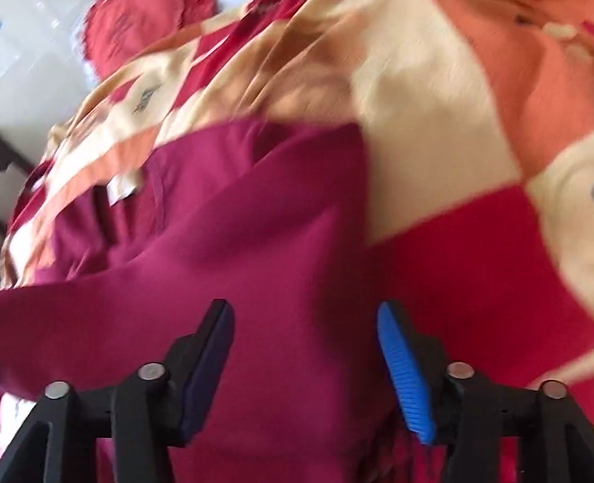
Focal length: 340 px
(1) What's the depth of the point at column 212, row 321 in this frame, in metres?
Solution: Approx. 0.103 m
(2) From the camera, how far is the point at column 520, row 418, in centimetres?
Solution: Approx. 6.1 cm
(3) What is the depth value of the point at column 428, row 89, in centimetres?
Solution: Approx. 18.1 cm
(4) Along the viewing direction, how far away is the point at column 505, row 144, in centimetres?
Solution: Approx. 16.8 cm
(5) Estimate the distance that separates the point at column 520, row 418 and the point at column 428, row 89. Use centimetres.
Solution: Approx. 18.5 cm
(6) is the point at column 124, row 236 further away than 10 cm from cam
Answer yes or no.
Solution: Yes
